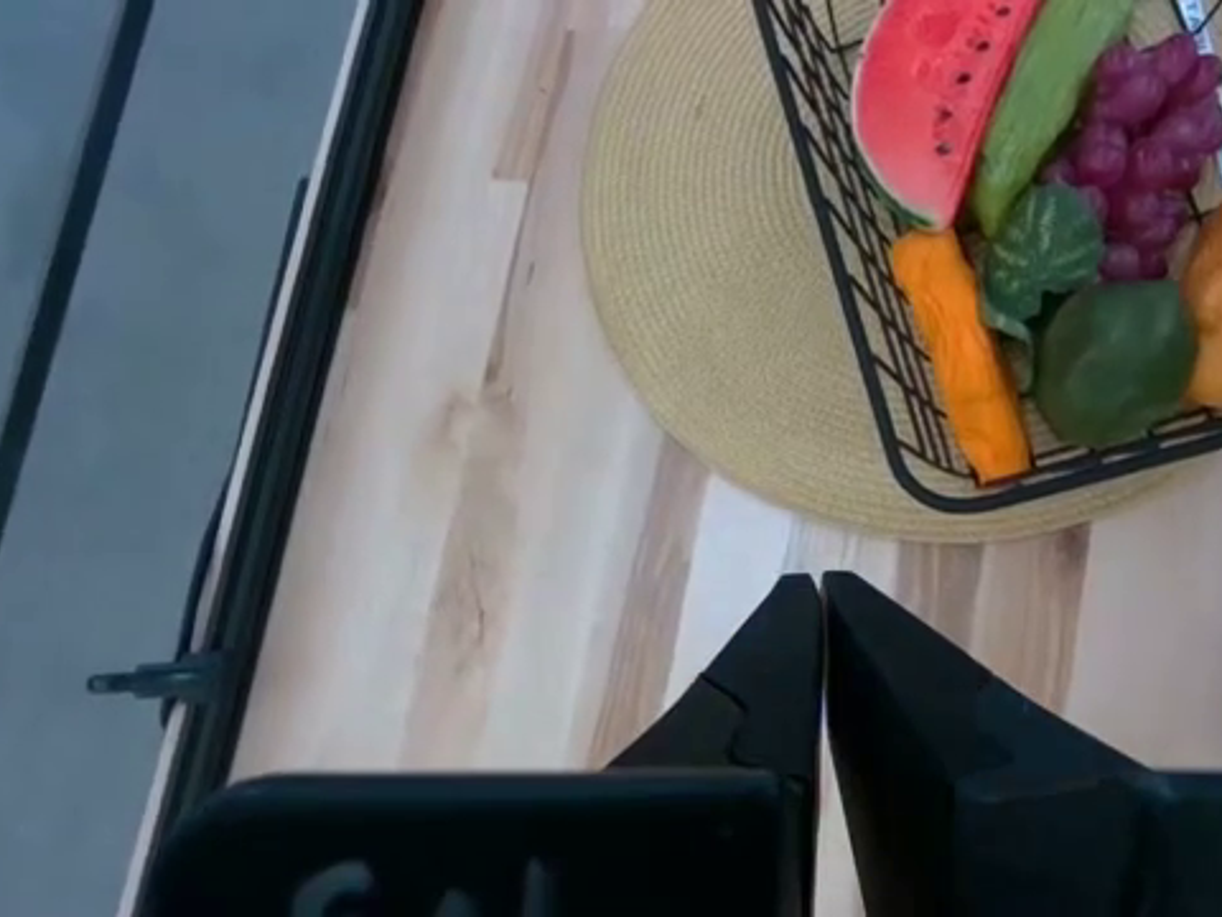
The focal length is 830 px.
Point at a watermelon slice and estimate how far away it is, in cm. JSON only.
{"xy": [943, 47], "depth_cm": 35.4}
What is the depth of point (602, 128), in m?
0.44
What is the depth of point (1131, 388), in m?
0.32
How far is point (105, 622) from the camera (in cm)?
150.9
